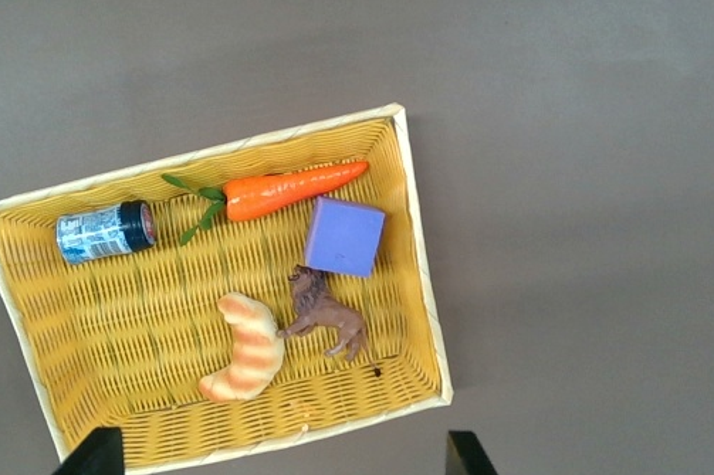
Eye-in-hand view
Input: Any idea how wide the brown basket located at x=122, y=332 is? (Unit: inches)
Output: ~15.3 inches
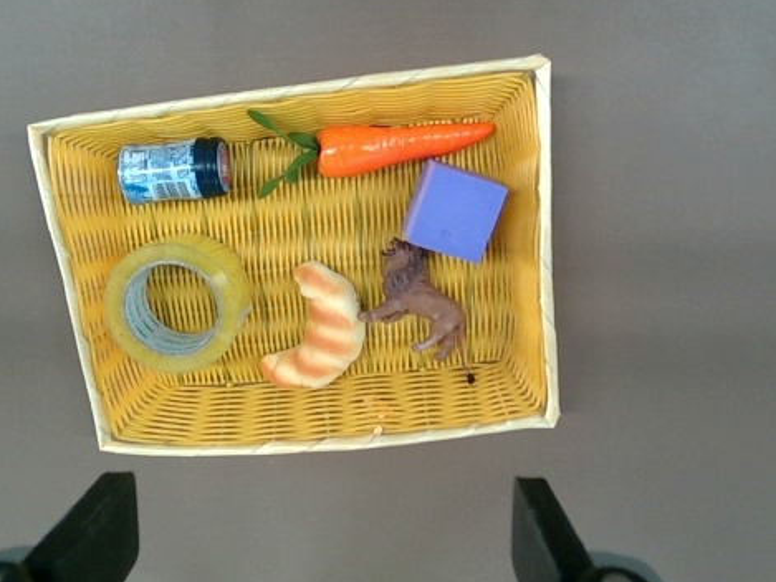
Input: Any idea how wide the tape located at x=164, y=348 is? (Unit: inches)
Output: ~4.8 inches
